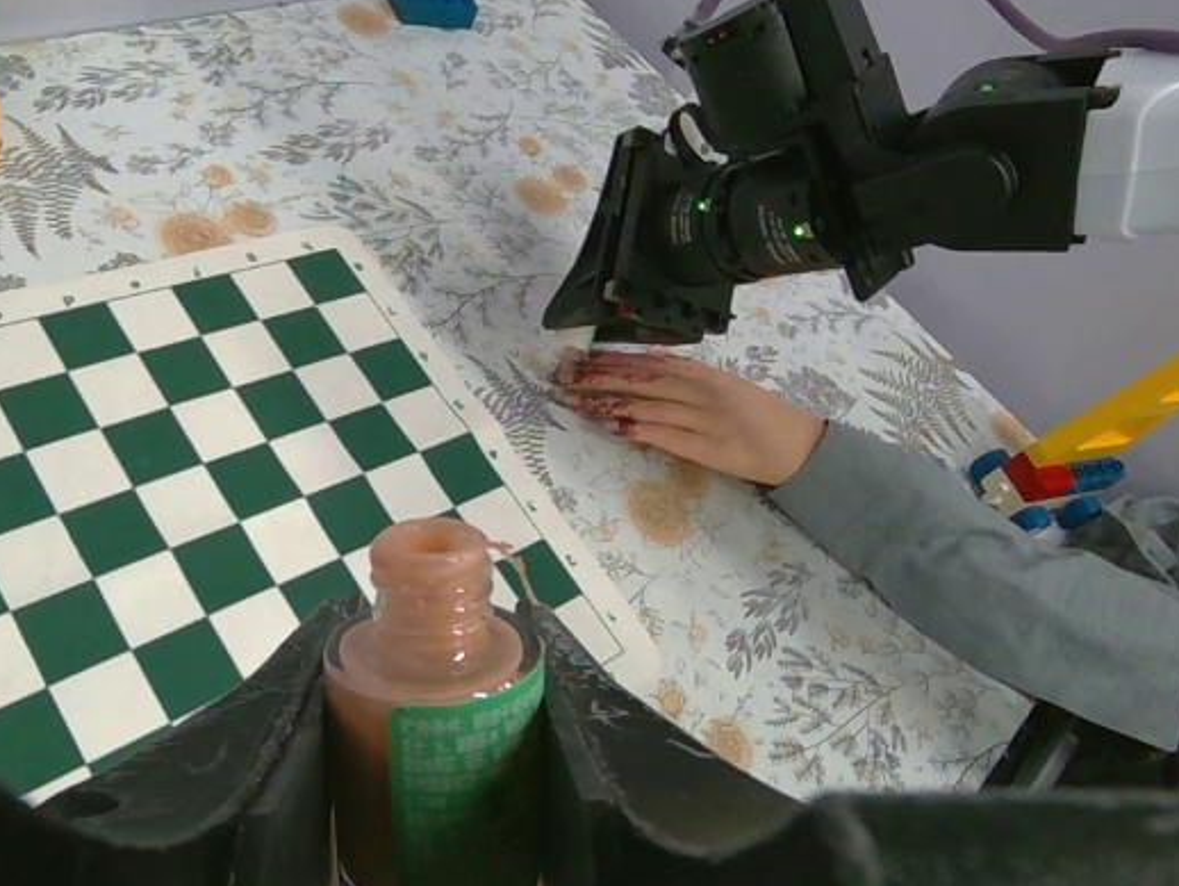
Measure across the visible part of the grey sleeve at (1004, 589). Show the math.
Real span ≈ 8.3 cm
Opposite edges: (968, 663), (1030, 539)
Span in pixels = √((1030 - 968)² + (663 - 539)²) = 139 px
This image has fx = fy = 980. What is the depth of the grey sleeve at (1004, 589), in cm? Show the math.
Distance from the camera = focal length × real span / span in pixels = 980 × 8.3 / 139 = 58.5 cm
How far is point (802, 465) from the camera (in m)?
0.591
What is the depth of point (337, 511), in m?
0.497
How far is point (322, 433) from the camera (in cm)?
52.0
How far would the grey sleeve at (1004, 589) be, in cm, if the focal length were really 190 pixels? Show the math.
Distance from the camera = focal length × real span / span in pixels = 190 × 8.3 / 139 = 11.3 cm
